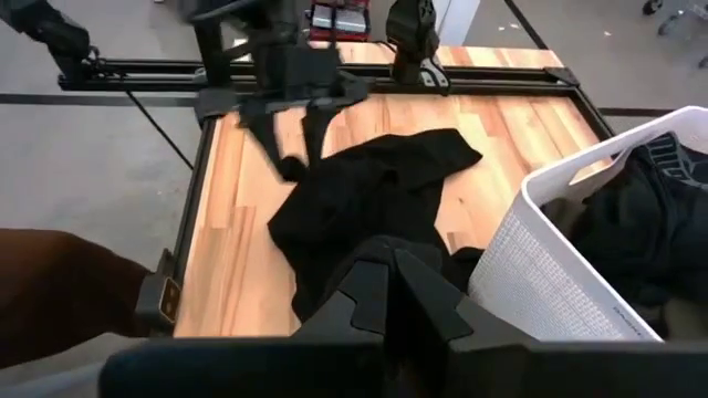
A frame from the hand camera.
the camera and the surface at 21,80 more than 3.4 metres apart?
Nope.
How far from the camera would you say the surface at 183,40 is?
Approx. 2.05 metres.
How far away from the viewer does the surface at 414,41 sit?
Approx. 0.63 metres.
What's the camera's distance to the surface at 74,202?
Approx. 1.36 metres.
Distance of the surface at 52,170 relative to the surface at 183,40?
Approx. 1.04 metres.
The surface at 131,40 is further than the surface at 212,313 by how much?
Approx. 1.57 metres.
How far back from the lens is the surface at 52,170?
Approx. 1.44 metres.
